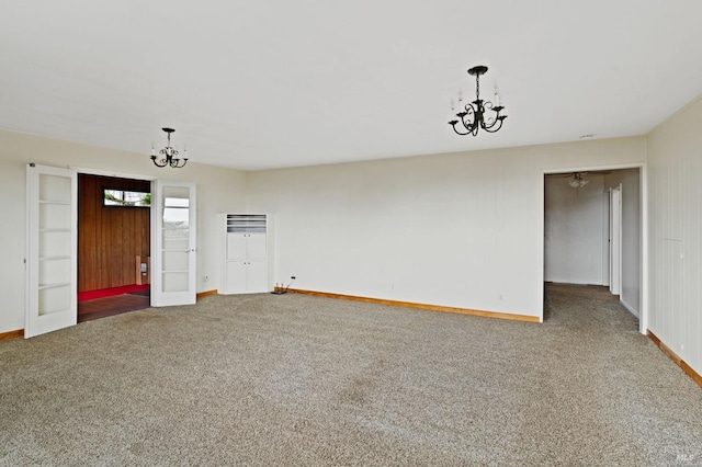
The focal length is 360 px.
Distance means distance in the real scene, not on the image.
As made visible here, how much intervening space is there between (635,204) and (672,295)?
7.20ft

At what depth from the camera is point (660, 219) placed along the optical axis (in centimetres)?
401

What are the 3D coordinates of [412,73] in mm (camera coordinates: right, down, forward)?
(470, -1209, 2738)

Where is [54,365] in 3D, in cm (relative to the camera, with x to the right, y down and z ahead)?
(-288, 128, 351)

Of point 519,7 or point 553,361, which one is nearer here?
point 519,7

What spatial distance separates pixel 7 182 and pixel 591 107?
21.4ft

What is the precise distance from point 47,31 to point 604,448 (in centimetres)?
417

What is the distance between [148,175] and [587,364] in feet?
21.2

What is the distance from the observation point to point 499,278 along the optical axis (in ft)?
17.6

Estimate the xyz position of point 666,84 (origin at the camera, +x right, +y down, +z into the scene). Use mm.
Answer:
(2552, -1203, 2924)

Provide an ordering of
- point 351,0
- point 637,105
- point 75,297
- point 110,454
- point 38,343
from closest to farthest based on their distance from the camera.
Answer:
1. point 351,0
2. point 110,454
3. point 637,105
4. point 38,343
5. point 75,297

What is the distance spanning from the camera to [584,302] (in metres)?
6.44

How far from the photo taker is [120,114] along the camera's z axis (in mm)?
3711

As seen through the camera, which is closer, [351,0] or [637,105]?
[351,0]

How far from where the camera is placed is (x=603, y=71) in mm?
2680

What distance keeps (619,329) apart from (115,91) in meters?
6.24

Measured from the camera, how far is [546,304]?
6258 millimetres

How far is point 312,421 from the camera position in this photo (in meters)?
2.52

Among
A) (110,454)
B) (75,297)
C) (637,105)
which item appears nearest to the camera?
(110,454)

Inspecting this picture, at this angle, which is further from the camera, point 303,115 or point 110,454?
point 303,115

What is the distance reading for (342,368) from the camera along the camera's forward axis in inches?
135

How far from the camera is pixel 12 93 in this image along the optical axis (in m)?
3.14

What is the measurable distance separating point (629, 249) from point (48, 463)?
7461 mm
